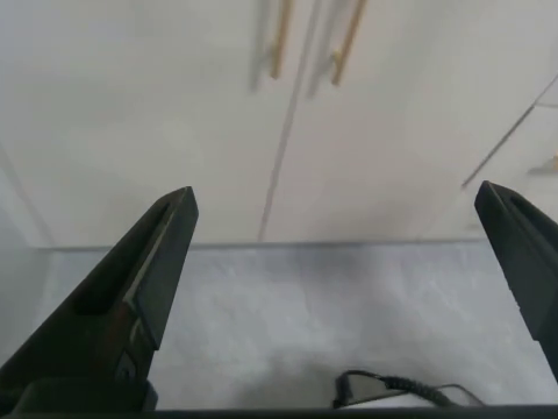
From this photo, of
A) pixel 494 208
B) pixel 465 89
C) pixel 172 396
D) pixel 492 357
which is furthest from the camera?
pixel 492 357

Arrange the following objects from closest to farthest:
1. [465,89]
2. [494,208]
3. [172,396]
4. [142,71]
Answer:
1. [494,208]
2. [142,71]
3. [465,89]
4. [172,396]

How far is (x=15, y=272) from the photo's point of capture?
0.649 metres

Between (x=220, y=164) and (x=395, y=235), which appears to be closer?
(x=220, y=164)

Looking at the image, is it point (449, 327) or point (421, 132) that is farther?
point (449, 327)

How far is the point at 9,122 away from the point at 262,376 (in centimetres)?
61.6

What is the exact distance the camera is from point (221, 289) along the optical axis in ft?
2.852

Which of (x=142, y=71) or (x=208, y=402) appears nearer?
(x=142, y=71)

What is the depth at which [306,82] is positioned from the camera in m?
0.501

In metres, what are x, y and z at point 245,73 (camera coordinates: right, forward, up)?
(-0.041, 0.479, 0.169)

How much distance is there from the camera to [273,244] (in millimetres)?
959

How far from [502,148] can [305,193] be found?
0.386 metres

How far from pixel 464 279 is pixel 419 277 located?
0.476 feet

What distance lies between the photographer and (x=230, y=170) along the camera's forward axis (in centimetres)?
62.6

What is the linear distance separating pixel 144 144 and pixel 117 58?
0.452 feet

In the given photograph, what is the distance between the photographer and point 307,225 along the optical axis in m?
0.807

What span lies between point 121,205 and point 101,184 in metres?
0.060

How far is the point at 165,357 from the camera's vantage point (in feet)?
2.540

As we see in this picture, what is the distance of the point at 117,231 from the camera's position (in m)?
0.723

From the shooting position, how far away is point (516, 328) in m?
0.959

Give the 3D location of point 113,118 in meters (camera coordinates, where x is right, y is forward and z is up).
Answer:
(-0.212, 0.507, 0.118)

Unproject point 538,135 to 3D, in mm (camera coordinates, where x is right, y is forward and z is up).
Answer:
(487, 670, 139)

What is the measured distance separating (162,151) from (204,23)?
211 mm
